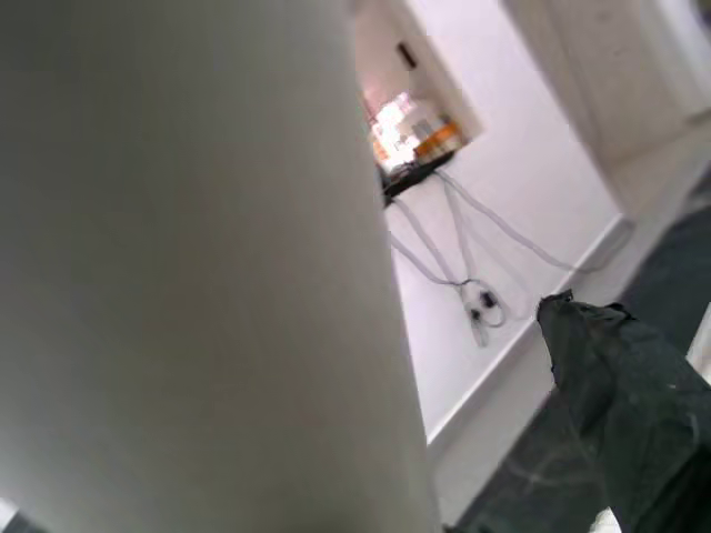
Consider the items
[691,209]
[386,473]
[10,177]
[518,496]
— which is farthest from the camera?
[691,209]

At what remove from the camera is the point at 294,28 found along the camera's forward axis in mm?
68

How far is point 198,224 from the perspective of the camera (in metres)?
0.060

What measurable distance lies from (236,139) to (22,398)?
0.049 metres

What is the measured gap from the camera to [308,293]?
0.229 ft

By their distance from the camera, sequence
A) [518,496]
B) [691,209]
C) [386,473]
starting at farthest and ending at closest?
[691,209] → [518,496] → [386,473]

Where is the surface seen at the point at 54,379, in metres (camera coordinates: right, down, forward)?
(-0.043, 0.016, 0.063)

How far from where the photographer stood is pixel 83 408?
6.5cm

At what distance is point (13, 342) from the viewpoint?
62mm

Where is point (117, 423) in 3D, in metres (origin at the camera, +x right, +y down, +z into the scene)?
(-0.035, 0.023, 0.065)

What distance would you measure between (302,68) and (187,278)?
0.036 m

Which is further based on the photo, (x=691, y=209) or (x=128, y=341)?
(x=691, y=209)

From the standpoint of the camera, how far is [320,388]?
0.073m

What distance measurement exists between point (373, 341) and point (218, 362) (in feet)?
0.077

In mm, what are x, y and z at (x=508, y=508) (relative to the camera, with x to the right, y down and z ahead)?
(106, 171, 313)

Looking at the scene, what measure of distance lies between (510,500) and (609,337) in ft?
0.947

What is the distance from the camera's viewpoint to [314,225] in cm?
7.0

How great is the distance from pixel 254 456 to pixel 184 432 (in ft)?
0.039

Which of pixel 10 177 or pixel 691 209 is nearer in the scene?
pixel 10 177

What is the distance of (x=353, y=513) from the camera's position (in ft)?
0.267

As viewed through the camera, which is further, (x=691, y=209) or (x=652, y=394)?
(x=691, y=209)

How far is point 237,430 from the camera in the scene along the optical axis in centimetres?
6.9

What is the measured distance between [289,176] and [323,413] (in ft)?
0.128
